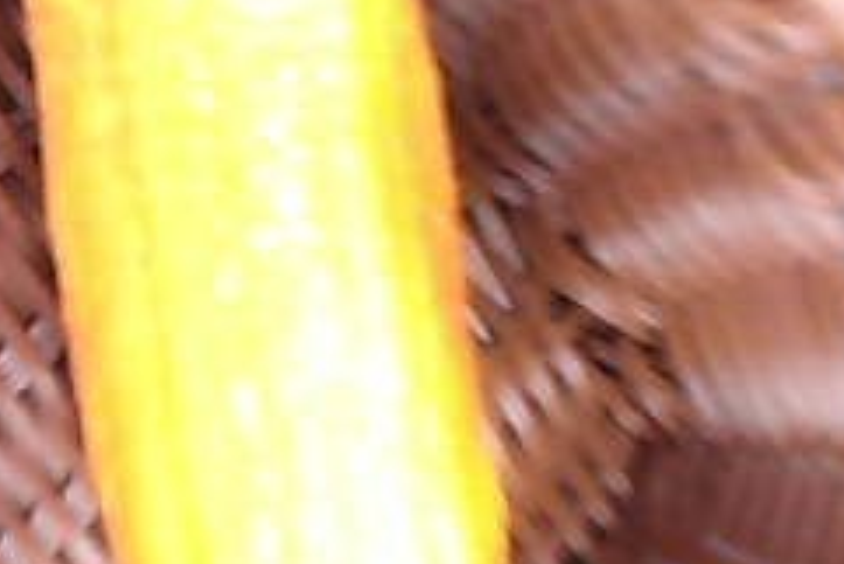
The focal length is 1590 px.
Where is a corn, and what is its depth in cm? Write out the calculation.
Position in the image: (253, 285)
Edges: (68, 338), (462, 276)
Span in pixels = √((462 − 68)² + (338 − 276)²) = 399 px
Real span ≈ 4.3 cm
Depth = focal length × real span ÷ span in pixels = 1590 × 4.3 ÷ 399 = 17.1 cm
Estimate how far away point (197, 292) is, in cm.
16.3
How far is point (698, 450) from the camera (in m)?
0.211
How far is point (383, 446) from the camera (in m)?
0.167
